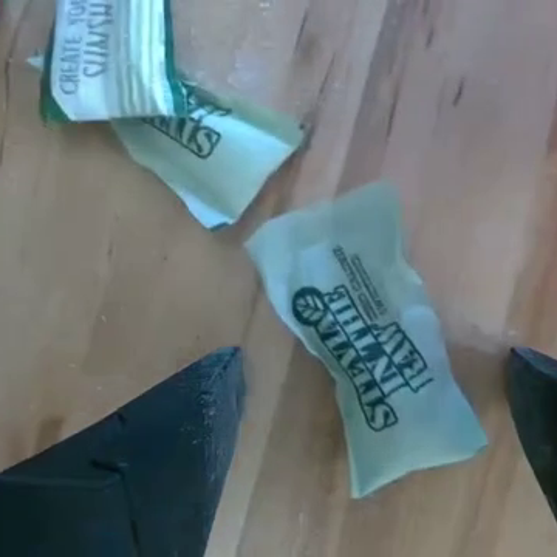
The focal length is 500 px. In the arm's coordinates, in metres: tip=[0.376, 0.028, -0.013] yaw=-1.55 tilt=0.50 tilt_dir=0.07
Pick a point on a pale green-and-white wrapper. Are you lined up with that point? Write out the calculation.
Pale green-and-white wrapper: pixel (344, 285)
Going straight down, the gripper lands at: (381, 366)
Offset right in the image ≈ -0.008 m
Offset up in the image ≈ 0.017 m
Image right, in the arm's axes = (cos(yaw), sin(yaw)) = (cos(-1.55), sin(-1.55)) = (0.021, -1.000)
Image up, in the arm's axes = (-sin(yaw), cos(yaw)) = (1.000, 0.021)
Move = offset right · image right + offset up · image up = -0.008 · (0.021, -1.000) + 0.017 · (1.000, 0.021) = (0.017, 0.008) m
New position = tip + move = (0.376, 0.028) + (0.017, 0.008) = (0.393, 0.036) m
Distance to move = √(0.017² + 0.008²) = 0.019 m
Lined up (within 0.02 m)? 0.019 < 0.02, so yes
